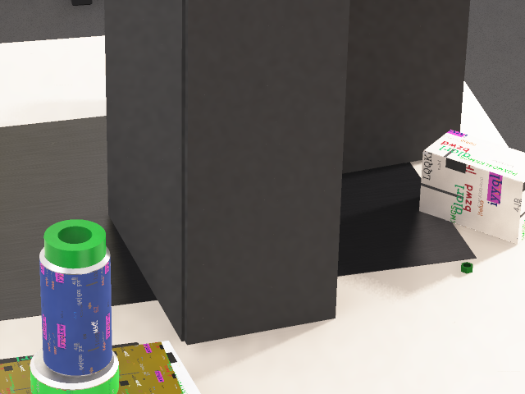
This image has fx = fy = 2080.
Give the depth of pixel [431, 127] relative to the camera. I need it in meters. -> About 2.53 meters.
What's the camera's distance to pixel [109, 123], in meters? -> About 2.35 meters.
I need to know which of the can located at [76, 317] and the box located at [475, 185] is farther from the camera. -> The box.
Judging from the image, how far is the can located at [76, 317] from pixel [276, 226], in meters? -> About 0.30 meters.
